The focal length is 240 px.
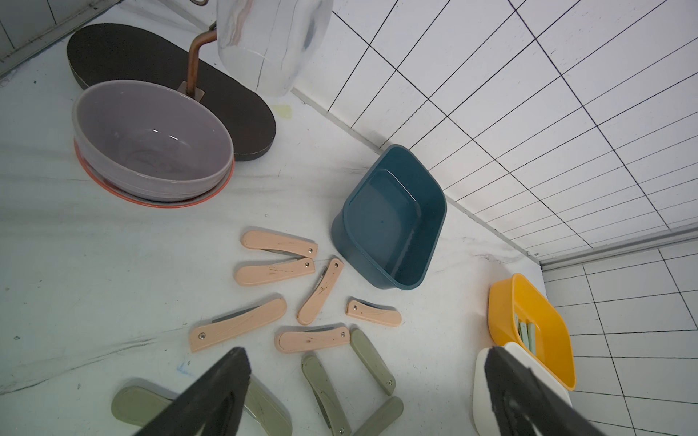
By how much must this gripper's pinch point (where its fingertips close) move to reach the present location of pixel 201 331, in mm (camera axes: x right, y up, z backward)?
(-162, -55, -151)

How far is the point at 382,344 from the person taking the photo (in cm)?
36.8

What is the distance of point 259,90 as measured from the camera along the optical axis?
0.203m

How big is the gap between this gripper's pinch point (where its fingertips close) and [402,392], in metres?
0.329

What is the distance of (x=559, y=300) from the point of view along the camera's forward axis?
789 millimetres

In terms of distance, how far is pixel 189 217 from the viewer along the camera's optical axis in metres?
0.280

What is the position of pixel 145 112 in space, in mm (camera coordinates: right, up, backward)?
(-212, 98, -240)

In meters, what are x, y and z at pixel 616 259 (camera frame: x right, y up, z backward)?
(0.743, -0.110, -0.715)

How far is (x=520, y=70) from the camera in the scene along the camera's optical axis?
0.397m

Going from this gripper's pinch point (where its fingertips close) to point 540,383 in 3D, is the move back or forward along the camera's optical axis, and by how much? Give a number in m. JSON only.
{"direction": "back", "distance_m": 0.021}

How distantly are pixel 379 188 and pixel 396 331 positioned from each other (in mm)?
241

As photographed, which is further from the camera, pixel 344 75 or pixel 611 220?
pixel 611 220

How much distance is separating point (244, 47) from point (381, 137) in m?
0.383

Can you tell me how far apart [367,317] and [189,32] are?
475 millimetres

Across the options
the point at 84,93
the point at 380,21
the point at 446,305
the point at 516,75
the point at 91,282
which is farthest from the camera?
the point at 446,305

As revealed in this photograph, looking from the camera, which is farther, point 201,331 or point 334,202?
point 334,202

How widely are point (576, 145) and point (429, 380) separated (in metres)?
0.504

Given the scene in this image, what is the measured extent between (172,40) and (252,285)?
342 millimetres

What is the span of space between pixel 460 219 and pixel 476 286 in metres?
0.155

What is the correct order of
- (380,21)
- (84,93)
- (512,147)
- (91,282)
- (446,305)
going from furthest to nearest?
1. (512,147)
2. (446,305)
3. (380,21)
4. (91,282)
5. (84,93)

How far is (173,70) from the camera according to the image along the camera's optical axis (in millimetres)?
312

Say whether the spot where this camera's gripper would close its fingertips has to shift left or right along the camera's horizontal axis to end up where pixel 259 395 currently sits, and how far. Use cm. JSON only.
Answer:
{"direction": "left", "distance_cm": 10.7}

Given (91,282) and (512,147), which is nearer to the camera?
(91,282)

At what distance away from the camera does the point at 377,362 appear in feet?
1.128

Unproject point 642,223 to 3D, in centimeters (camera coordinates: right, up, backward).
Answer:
(72.3, -1.1, -62.9)

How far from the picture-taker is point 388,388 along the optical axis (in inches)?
13.38

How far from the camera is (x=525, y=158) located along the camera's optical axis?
0.526 metres
